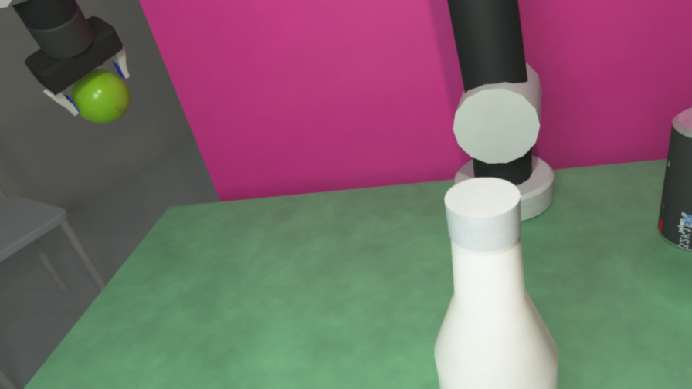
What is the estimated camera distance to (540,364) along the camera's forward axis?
8.96 inches

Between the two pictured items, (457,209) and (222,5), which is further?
(222,5)

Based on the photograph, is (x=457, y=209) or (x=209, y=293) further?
(x=209, y=293)

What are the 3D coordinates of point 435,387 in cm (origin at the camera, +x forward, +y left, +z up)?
(40.0, -7.1, -15.4)

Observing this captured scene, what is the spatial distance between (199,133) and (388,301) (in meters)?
0.522

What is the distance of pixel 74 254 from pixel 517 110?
2293 mm

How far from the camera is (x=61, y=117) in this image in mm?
2547

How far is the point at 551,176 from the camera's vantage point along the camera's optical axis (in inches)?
21.92

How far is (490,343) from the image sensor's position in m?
0.222

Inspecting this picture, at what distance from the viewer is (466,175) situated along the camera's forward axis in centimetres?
59.2

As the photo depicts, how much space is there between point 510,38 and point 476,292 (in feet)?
1.111

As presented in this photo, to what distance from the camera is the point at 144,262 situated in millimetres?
643

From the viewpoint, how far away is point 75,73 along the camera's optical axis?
0.643m

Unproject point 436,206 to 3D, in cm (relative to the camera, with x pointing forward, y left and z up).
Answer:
(61.3, -11.1, -1.5)

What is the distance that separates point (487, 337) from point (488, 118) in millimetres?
322

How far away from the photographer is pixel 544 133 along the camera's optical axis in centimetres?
76.9

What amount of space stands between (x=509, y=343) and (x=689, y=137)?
310 millimetres

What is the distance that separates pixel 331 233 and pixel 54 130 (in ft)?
7.994

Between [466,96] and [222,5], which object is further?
[222,5]

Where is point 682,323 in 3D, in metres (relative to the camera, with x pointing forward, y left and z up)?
(0.402, -0.271, -0.104)

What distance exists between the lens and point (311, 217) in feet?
2.138

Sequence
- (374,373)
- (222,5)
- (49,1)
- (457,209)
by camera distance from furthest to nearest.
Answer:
(222,5), (49,1), (374,373), (457,209)

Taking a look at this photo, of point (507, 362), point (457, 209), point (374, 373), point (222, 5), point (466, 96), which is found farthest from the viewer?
point (222, 5)
